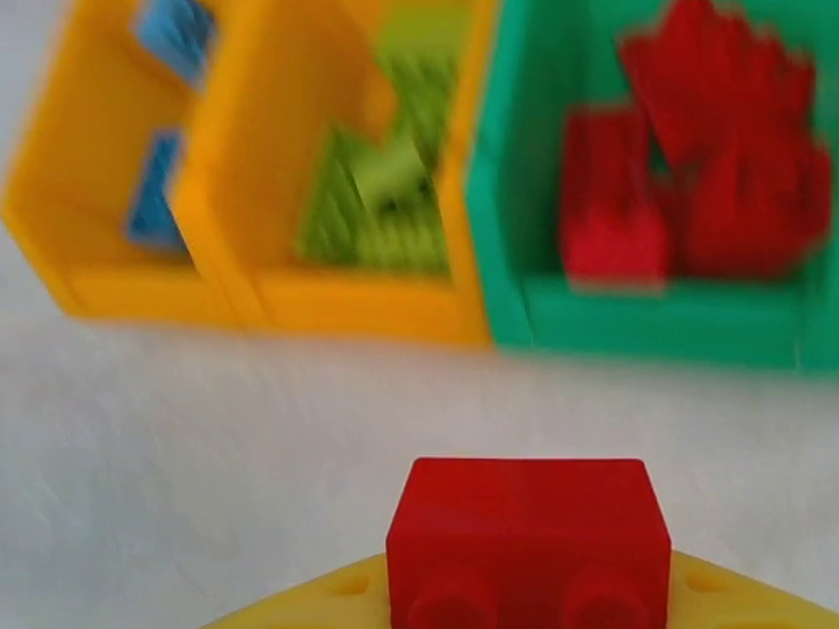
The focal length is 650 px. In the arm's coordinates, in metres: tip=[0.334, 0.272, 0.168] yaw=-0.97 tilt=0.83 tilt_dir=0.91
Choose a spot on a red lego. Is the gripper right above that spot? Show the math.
Red lego: pixel (528, 600)
Spot straight below the gripper: (662, 573)
Error right in the image ≈ 0.009 m (measured in the arm's xy plane; from this camera angle, the point appears left of the landing spot)
Error up in the image ≈ 0.000 m
Image right, in the arm's axes = (cos(yaw), sin(yaw)) = (cos(-0.97), sin(-0.97)) = (0.565, -0.825)
Image up, in the arm's axes = (-sin(yaw), cos(yaw)) = (0.825, 0.565)
Move = error right · image right + error up · image up = 0.009 · (0.565, -0.825) + 0.000 · (0.825, 0.565) = (0.005, -0.007) m
New position = tip + move = (0.334, 0.272) + (0.005, -0.007) = (0.339, 0.265) m
Distance to move = √(0.005² + (-0.007)²) = 0.009 m
Lined up (within 0.02 m)? 0.009 < 0.02, so yes
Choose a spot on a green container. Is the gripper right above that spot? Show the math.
Green container: pixel (674, 345)
Spot straight below the gripper: (662, 573)
Error right in the image ≈ 0.015 m
Error up in the image ≈ 0.072 m
Image right, in the arm's axes = (cos(yaw), sin(yaw)) = (cos(-0.97), sin(-0.97)) = (0.565, -0.825)
Image up, in the arm's axes = (-sin(yaw), cos(yaw)) = (0.825, 0.565)
Move = error right · image right + error up · image up = 0.015 · (0.565, -0.825) + 0.072 · (0.825, 0.565) = (0.068, 0.028) m
New position = tip + move = (0.334, 0.272) + (0.068, 0.028) = (0.402, 0.300) m
Distance to move = √(0.068² + 0.028²) = 0.074 m
Lined up (within 0.02 m)? 0.074 ≥ 0.02, so no
